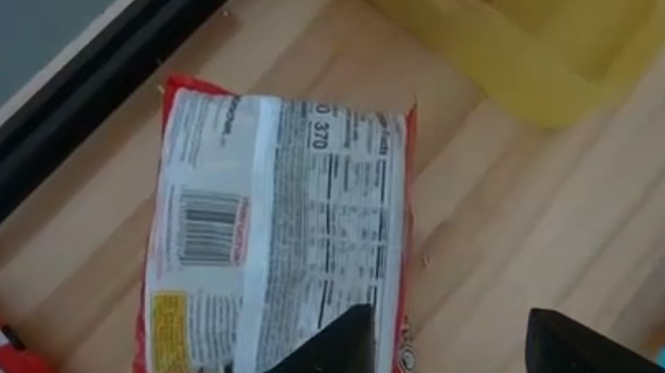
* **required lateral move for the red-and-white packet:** left
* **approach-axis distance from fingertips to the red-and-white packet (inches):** 3.8
